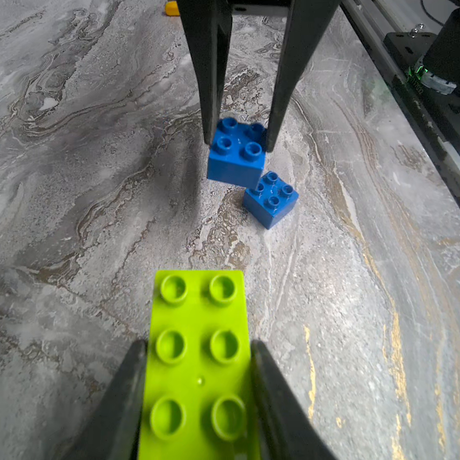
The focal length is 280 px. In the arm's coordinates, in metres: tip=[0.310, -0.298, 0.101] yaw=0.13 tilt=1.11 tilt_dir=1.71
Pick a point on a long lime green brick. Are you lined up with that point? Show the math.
Long lime green brick: at (197, 416)
Going straight down, the gripper lands at: (202, 358)
Gap right in the picture ~ -0.001 m
Gap up in the picture ~ -0.015 m
Picture right, in the arm's axes = (cos(yaw), sin(yaw)) = (cos(0.13), sin(0.13)) = (0.992, 0.130)
Picture up, in the arm's axes = (-sin(yaw), cos(yaw)) = (-0.130, 0.992)
Move = gap right * picture right + gap up * picture up = -0.001 * (0.992, 0.130) + (-0.015) * (-0.130, 0.992) = (0.001, -0.015) m
Goal = tip + move = (0.310, -0.298) + (0.001, -0.015) = (0.311, -0.313) m
Length of the move = sqrt(0.001**2 + (-0.015)**2) = 0.015 m
Lined up (within 0.02 m)? 0.015 < 0.02, so yes
